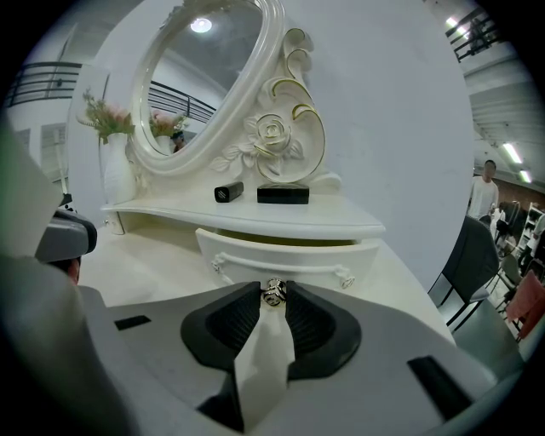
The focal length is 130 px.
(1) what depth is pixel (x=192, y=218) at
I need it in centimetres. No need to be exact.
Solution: 12 centimetres
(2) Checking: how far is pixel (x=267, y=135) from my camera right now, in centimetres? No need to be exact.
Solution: 18 centimetres
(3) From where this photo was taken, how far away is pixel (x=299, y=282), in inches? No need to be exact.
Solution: 4 inches
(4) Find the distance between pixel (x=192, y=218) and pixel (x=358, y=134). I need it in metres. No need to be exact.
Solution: 0.31 metres
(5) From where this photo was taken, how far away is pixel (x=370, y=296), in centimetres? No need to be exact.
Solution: 12 centimetres
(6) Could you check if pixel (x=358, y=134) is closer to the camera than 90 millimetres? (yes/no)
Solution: no
